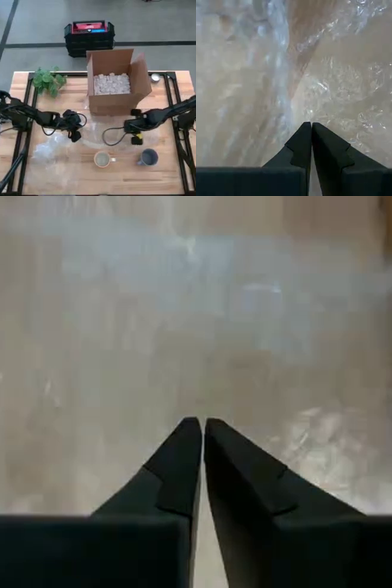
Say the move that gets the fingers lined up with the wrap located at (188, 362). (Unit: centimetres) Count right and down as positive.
[-0.7, -1.3]
